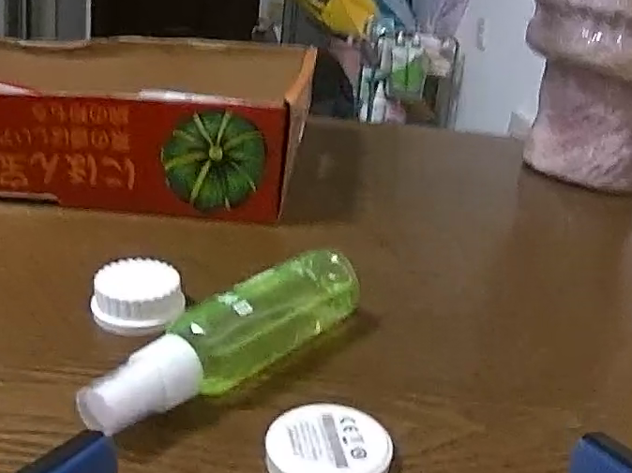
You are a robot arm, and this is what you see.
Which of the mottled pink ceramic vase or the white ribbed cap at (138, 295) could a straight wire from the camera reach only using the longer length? the mottled pink ceramic vase
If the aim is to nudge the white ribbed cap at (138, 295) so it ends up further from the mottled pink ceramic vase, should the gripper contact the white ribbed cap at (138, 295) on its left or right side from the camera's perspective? right
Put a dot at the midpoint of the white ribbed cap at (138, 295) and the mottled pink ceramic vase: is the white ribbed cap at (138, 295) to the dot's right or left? left
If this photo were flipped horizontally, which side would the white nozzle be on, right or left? right
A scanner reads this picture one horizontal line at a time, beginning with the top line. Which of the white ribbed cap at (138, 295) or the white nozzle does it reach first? the white ribbed cap
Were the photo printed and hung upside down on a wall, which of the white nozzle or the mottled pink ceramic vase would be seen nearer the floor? the mottled pink ceramic vase
